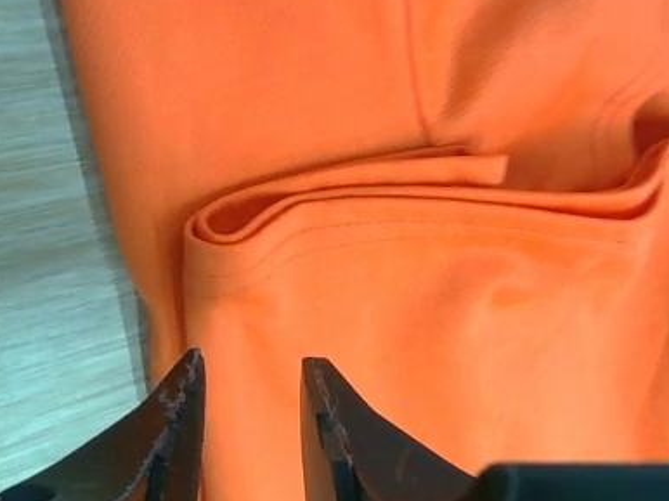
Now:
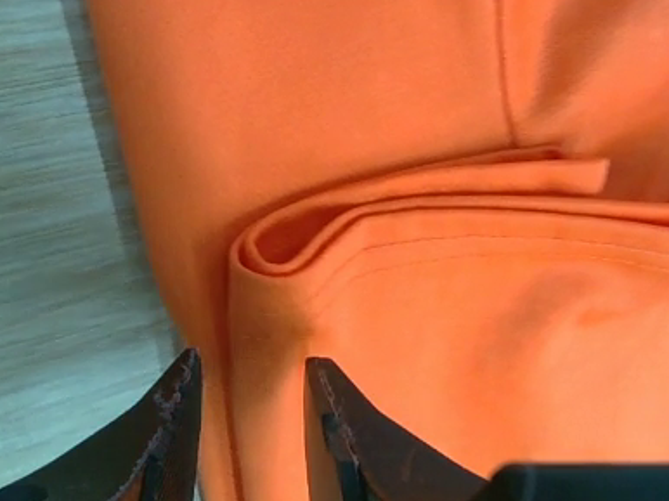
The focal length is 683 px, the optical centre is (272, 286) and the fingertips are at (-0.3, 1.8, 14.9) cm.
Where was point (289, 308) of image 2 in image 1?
[237, 280]
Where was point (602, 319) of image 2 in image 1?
[514, 301]
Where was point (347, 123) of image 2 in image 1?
[284, 124]
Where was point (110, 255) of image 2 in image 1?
[83, 233]
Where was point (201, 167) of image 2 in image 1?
[161, 158]
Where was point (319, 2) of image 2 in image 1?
[257, 23]
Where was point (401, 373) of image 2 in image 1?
[340, 346]
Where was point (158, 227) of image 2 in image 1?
[124, 210]
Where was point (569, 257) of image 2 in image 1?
[480, 241]
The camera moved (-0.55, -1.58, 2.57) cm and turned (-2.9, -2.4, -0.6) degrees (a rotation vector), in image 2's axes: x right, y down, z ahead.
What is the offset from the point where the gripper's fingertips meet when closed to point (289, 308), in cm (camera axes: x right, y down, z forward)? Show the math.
Match in image 1: (237, 280)
Lens distortion: small
Without the rotation = (237, 280) rotated by (2.9, 2.4, 0.6) degrees = (266, 245)
Shift in y = 245 - 308 = -63 px
Pixels from centre = 245 - 286 = -41 px
Depth = (focal length * move down - pixels from centre * move ahead) / shift = (683 * (-1.58) - (-41) * 2.57) / (-63) = (-1079.14 - (-105.37)) / (-63) = -973.77 / (-63) = 15.5 cm
Right of the camera = (x - centre x) * depth / focal length = (289 - 272) * 15.5 / 683 = 0.4 cm
Down from the camera = (y - centre y) * depth / focal length = (308 - 286) * 15.5 / 683 = 0.5 cm
Offset = (right, down, depth) - fingertips = (0.4, 0.5, 15.5) - (-0.3, 1.8, 14.9) = (0.7, -1.3, 0.6) cm
Between the fingers? maybe
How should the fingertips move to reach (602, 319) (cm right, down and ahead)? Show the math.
Match in image 1: (514, 301)
Lens distortion: small
Without the rotation = (514, 301) rotated by (2.9, 2.4, 0.6) degrees = (547, 269)
Shift in x = 547 - 602 = -55 px
Pixels from centre = 547 - 272 = 275 px
Depth = (focal length * move right - pixels from centre * move ahead) / shift = (683 * (-0.55) - 275 * 2.57) / (-55) = (-375.65 - 706.75) / (-55) = -1082.4 / (-55) = 19.7 cm
Right of the camera = (x - centre x) * depth / focal length = (602 - 272) * 19.7 / 683 = 9.5 cm
Down from the camera = (y - centre y) * depth / focal length = (319 - 286) * 19.7 / 683 = 1.0 cm
Offset = (right, down, depth) - fingertips = (9.5, 1.0, 19.7) - (-0.3, 1.8, 14.9) = (9.8, -0.8, 4.8) cm
Between the fingers? no
